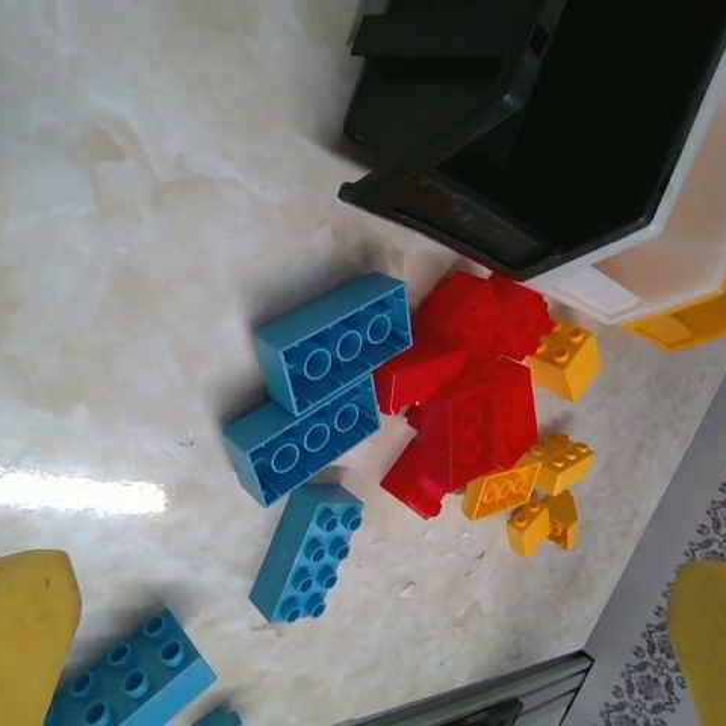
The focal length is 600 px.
1. Calling sorted(objects, key=lambda o: o.y) on pixel coordinates with y pointing down, which is first, the small blue lego seen at 338,339 or the blue brick seen at 321,521?
A) the small blue lego
B) the blue brick
A)
2. A hand reaching in from which edge of the photo is more likely to knock the black plastic bin seen at 522,127, left or right?
A) right
B) left
A)
